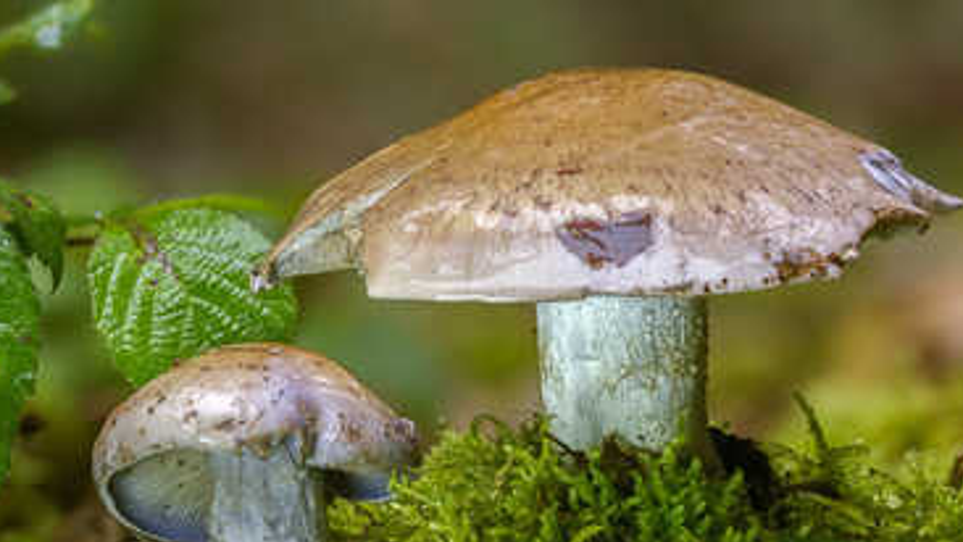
**How far does the camera sit from the mushroom @ (611, 227)?
A) 93.6 centimeters
B) 20.3 centimeters
C) 201.0 centimeters
D) 43.6 centimeters**
B)

**What's the straight distance from the mushroom @ (611, 227) over to the spot at (432, 277)?
A) 0.7 centimeters
B) 0.4 centimeters
C) 2.4 centimeters
D) 1.3 centimeters**
C)

**In this picture, how far from the camera is the spot at (432, 277)?
A) 14.1 centimeters
B) 9.7 centimeters
C) 6.7 centimeters
D) 20.6 centimeters**
D)

**Say the depth of the spot at (132, 293).
A) 47.9 centimeters
B) 26.4 centimeters**
B)

**Give the depth of the spot at (593, 530) relative to the camera.
A) 22.5 centimeters
B) 69.7 centimeters
C) 39.6 centimeters
D) 122.6 centimeters**
A)

**What distance is the spot at (693, 369) from the camera at?
A) 36.0 centimeters
B) 24.3 centimeters**
B)

